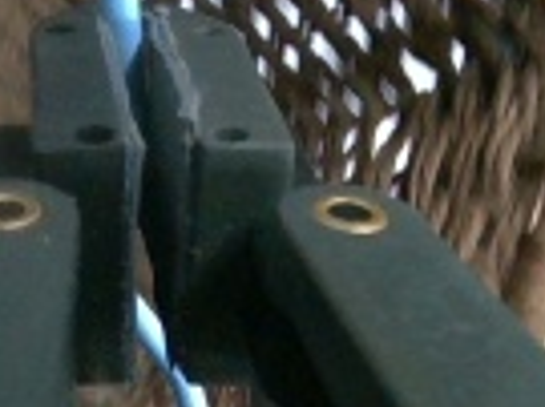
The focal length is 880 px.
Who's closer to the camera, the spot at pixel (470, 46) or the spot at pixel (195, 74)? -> spot at pixel (195, 74)
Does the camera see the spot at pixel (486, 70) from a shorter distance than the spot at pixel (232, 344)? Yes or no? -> no
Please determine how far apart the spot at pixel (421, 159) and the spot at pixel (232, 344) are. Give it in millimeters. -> 142
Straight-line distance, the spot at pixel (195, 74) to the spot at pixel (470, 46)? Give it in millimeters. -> 134
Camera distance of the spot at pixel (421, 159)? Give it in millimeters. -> 229
